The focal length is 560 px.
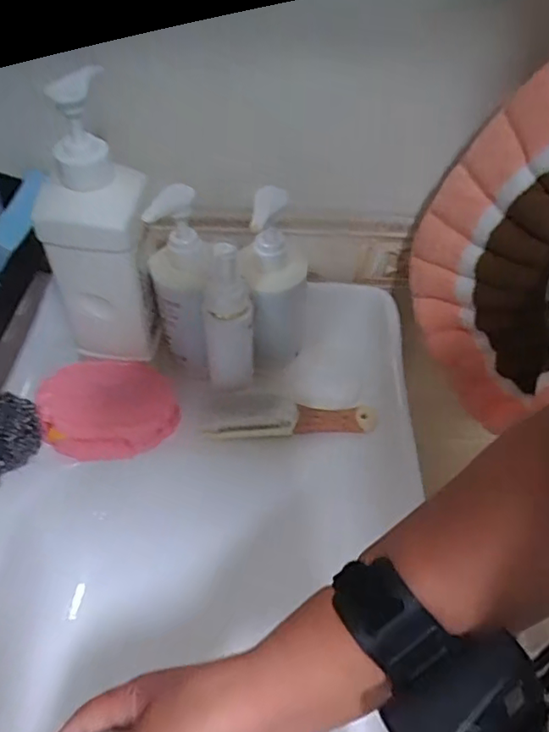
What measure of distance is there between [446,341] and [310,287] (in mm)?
153

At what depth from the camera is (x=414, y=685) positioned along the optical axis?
259 mm

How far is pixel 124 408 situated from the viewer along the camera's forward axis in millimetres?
501

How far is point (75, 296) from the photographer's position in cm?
49.2

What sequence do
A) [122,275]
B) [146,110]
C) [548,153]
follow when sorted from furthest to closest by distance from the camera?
[146,110]
[122,275]
[548,153]

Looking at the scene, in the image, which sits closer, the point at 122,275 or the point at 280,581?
the point at 122,275

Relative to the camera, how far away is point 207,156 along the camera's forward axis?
2.030 ft

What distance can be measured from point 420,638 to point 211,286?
30.2cm

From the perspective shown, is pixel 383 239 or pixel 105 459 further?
pixel 383 239

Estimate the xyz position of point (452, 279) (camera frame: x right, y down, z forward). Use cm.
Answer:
(17.7, -8.6, 56.0)

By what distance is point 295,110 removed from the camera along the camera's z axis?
0.47m

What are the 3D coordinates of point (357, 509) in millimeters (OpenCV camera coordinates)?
(81, 139, 543)

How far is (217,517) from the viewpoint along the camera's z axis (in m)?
0.54

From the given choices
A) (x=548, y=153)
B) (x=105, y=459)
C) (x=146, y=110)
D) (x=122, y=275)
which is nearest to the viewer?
(x=548, y=153)

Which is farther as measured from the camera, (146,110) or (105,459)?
(146,110)

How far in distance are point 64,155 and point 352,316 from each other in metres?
0.31

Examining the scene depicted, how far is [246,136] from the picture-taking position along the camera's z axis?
0.55m

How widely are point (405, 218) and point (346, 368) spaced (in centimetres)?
16.7

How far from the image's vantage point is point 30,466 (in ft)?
1.68

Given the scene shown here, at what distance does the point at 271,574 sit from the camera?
0.55 metres

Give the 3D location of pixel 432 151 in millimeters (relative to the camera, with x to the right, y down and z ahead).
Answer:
(138, -187, 492)

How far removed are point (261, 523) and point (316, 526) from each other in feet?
0.18

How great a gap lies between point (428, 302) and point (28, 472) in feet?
1.39
